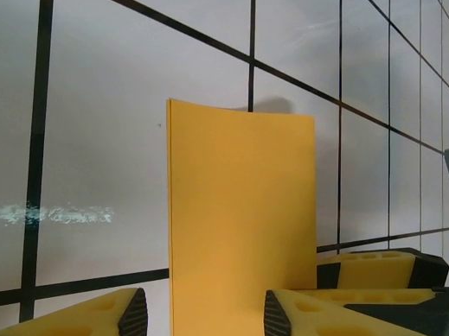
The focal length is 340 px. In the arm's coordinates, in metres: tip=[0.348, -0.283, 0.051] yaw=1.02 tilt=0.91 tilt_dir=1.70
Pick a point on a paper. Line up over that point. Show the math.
Paper: at (241, 239)
Spot straight below the gripper: (126, 280)
Gap right in the picture: about 0.061 m
Gap up in the picture: about 0.010 m
Picture right, in the arm's axes = (cos(yaw), sin(yaw)) = (cos(1.02), sin(1.02)) = (0.523, 0.852)
Picture up, in the arm's axes = (-sin(yaw), cos(yaw)) = (-0.852, 0.523)
Move = gap right * picture right + gap up * picture up = 0.061 * (0.523, 0.852) + 0.010 * (-0.852, 0.523) = (0.023, 0.057) m
New position = tip + move = (0.348, -0.283) + (0.023, 0.057) = (0.371, -0.226) m
Length of the move = sqrt(0.023^2 + 0.057^2) = 0.061 m
Lined up already (within 0.02 m)? 0.061 >= 0.02, so no
